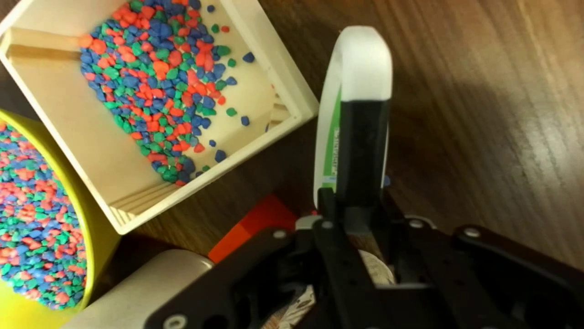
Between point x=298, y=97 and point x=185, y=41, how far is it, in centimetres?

approx 9.4 centimetres

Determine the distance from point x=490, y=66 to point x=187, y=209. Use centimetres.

They're about 22.2 centimetres apart.

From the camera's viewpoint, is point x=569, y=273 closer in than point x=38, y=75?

Yes.

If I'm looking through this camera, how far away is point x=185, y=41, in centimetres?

Its depth is about 20.9 centimetres.

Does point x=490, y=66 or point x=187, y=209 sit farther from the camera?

The farther one is point x=187, y=209.

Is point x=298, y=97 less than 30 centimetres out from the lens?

Yes.

